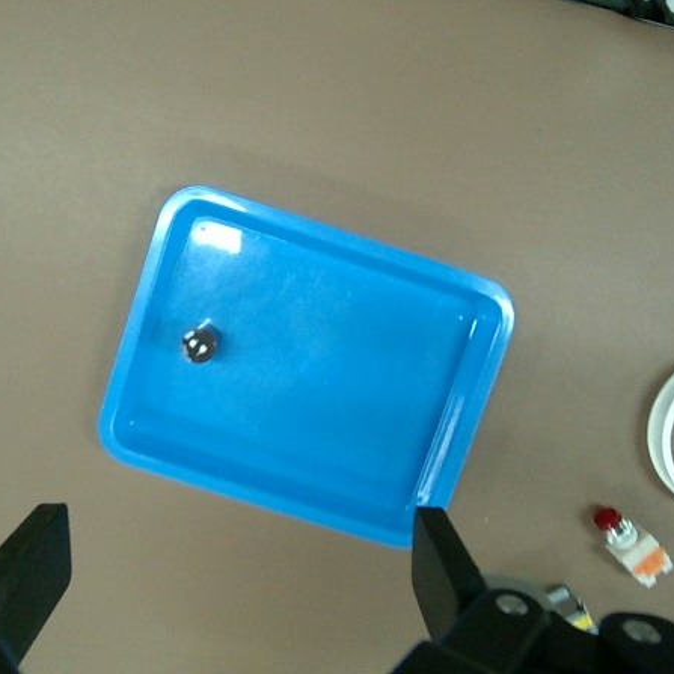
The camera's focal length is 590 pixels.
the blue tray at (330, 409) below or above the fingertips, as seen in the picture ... above
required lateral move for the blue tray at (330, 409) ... right
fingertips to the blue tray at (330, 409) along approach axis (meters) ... 0.397
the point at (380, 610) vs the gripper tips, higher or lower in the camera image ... lower
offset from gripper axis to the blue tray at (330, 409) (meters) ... 0.061 right; 0.060 down
